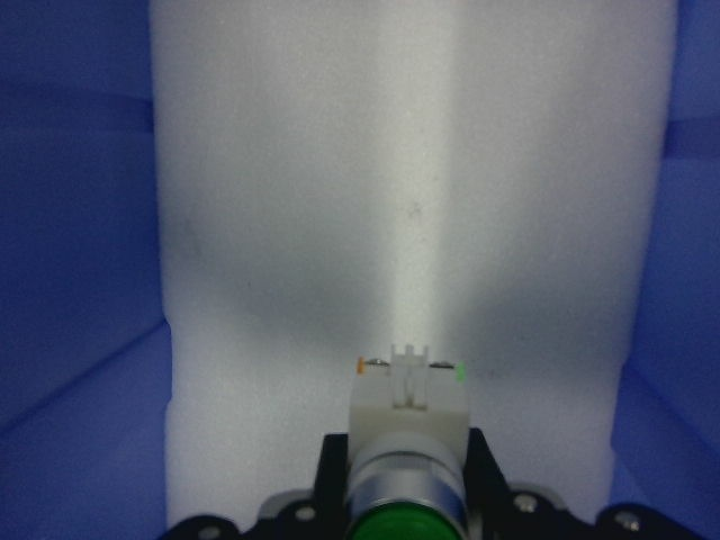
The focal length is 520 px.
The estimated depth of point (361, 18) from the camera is 20 centimetres.
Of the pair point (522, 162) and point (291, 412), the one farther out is point (291, 412).
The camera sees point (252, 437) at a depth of 24 centimetres.
